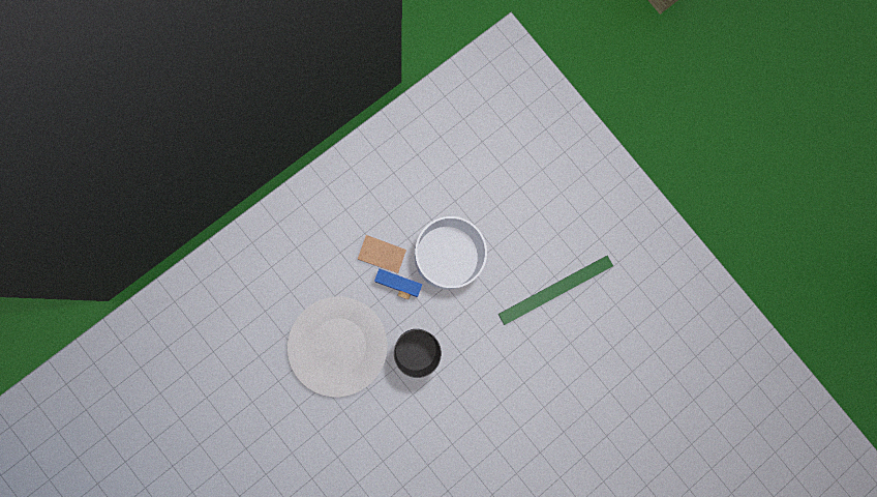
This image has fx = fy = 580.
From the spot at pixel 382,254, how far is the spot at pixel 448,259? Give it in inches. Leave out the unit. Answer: 4.3
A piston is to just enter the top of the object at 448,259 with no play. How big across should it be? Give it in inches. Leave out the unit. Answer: 4.1
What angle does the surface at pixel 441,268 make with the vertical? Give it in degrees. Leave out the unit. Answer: 90
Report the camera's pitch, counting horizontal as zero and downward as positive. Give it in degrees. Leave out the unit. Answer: 83
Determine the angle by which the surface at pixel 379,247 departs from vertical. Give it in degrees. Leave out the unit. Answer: 76
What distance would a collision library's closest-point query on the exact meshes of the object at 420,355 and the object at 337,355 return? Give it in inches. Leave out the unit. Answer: 0.5
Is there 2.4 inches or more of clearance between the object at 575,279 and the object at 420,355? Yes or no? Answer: Yes.
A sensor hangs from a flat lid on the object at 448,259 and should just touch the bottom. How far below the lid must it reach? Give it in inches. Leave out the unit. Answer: 3.2
